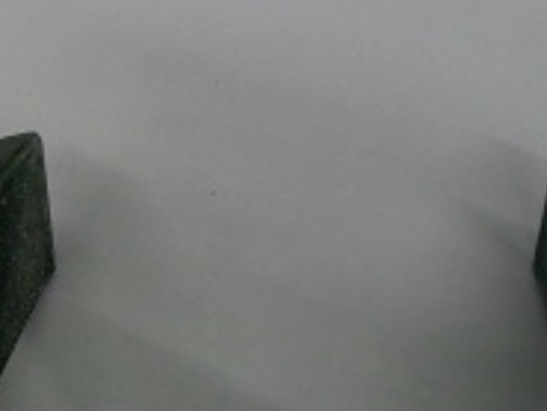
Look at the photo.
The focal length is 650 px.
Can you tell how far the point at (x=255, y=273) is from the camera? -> Approx. 12.2 cm
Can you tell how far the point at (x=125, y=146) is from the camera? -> Approx. 12.5 cm
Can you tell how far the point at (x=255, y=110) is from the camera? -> Approx. 12.9 cm
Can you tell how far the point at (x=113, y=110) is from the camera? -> Approx. 12.6 cm
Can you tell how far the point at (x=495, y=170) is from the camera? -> Approx. 13.1 cm
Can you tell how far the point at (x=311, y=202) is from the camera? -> Approx. 12.7 cm
